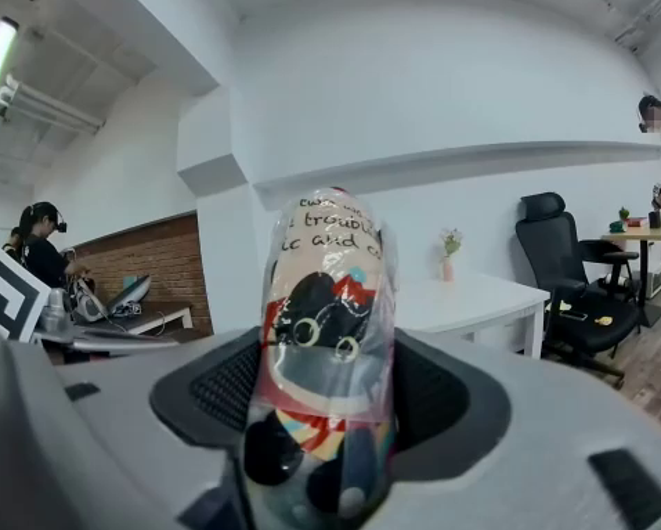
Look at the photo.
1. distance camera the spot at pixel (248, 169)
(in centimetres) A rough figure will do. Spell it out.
One hundred eleven centimetres
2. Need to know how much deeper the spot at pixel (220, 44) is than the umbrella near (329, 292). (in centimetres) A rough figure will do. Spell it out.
Seventy-eight centimetres
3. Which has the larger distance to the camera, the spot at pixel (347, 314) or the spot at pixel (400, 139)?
The spot at pixel (400, 139)
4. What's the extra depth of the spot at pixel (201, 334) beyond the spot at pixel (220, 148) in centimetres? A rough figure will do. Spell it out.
Seventeen centimetres
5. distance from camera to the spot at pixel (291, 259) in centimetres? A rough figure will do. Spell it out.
Nine centimetres
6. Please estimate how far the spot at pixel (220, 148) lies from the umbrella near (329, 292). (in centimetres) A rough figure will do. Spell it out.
One hundred twenty-six centimetres
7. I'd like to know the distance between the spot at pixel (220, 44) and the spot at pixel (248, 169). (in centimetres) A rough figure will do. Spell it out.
One hundred one centimetres
